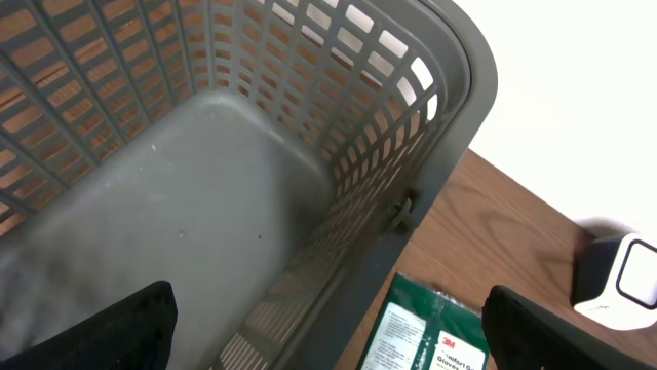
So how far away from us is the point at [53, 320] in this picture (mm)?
318 mm

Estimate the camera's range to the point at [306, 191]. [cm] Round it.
43 cm

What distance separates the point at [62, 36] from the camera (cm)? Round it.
25 cm

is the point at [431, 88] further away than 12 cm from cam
yes

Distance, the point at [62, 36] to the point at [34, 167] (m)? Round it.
0.13 m

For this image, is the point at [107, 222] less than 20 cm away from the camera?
no

